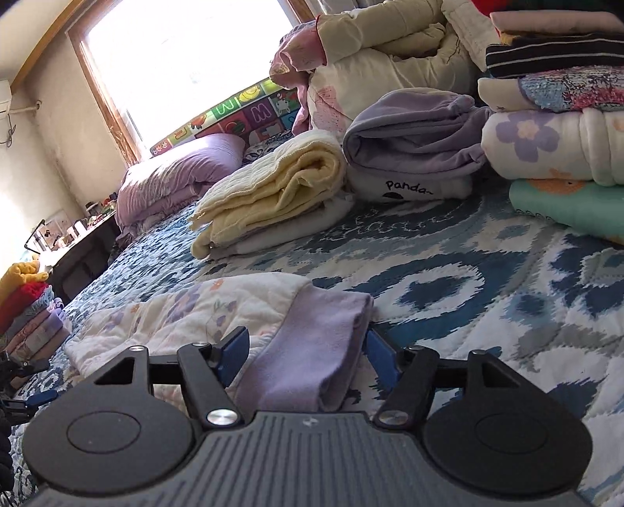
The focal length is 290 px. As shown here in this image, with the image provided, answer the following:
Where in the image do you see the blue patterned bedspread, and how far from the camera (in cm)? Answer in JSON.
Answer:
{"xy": [488, 281], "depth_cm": 16.4}

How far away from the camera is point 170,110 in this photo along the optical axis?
5.155 feet

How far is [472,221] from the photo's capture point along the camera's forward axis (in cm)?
22.9

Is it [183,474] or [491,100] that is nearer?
[183,474]

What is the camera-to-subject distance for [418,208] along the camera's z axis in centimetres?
29.2

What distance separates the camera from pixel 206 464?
0.129ft

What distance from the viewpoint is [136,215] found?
1.182 meters

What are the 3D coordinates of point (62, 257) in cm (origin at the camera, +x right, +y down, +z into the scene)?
(-125.7, 0.5, 107.4)

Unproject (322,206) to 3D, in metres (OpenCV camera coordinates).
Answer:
(0.012, -0.055, 0.339)

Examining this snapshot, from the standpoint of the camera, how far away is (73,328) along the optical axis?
1.726ft

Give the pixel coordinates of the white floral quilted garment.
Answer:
(218,309)

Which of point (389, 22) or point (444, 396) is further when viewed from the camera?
point (389, 22)

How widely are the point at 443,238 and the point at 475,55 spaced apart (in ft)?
1.940

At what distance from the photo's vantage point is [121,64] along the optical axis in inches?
53.83

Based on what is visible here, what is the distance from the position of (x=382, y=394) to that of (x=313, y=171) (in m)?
0.229

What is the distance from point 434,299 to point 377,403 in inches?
3.25

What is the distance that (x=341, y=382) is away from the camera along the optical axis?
127 millimetres

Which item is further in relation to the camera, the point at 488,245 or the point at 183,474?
the point at 488,245

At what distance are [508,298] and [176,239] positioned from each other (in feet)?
2.400
